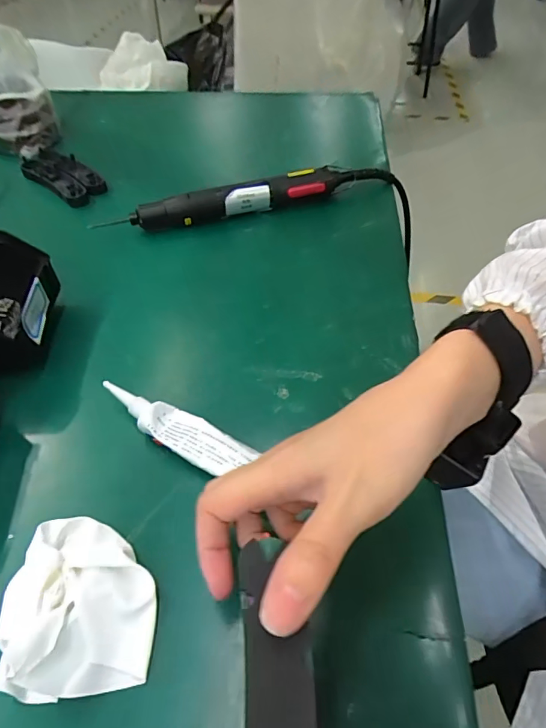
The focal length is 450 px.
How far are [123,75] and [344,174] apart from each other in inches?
25.48

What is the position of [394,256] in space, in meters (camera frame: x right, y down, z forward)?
(0.129, -0.114, 0.480)

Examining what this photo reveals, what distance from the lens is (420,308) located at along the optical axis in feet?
5.079

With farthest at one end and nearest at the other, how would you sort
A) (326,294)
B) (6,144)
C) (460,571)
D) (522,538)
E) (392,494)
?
(6,144)
(326,294)
(460,571)
(522,538)
(392,494)

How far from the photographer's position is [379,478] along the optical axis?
0.632 feet

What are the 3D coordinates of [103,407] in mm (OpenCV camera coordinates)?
(-129, 33, 344)

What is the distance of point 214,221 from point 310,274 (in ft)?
0.469

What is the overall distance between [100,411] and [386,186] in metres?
0.430

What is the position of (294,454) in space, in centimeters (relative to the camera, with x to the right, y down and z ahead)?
(1.0, 4.2, 21.2)

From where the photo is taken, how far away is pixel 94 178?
0.565 metres

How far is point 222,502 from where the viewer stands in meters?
0.224

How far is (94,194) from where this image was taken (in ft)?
1.867

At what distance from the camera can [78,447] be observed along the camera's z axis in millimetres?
332

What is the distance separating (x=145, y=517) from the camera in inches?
11.65

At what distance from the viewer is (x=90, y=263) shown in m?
0.499

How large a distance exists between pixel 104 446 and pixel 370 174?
1.442 feet

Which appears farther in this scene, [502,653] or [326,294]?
[326,294]

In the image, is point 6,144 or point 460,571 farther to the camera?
point 6,144

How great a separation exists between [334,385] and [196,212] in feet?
0.894

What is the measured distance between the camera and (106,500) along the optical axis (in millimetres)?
305

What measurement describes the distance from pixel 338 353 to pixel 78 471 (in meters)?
0.220

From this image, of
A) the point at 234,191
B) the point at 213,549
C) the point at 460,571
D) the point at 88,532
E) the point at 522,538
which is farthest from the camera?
the point at 234,191

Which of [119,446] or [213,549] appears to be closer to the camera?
[213,549]
